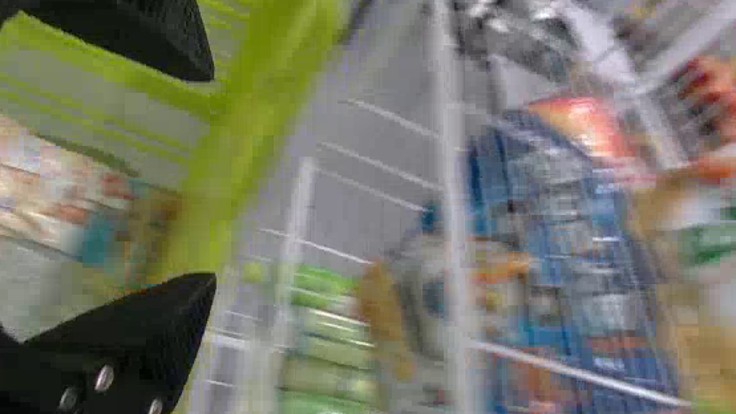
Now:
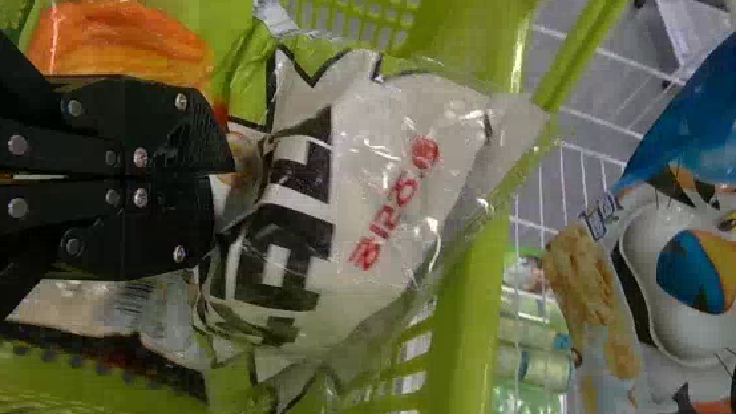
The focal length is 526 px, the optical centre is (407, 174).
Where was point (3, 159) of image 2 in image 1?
on the gripper
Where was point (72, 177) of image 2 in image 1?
on the gripper
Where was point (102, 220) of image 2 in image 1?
on the gripper
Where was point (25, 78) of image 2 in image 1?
on the gripper
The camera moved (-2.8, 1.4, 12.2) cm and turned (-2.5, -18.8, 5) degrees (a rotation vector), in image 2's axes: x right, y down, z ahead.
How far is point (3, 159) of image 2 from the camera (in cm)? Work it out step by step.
Match in image 1: it moves with the camera, so can't triangulate
Depth by eye ≈ 9.2 cm
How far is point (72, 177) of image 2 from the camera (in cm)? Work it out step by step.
Match in image 1: it moves with the camera, so can't triangulate
Depth by eye ≈ 11.3 cm
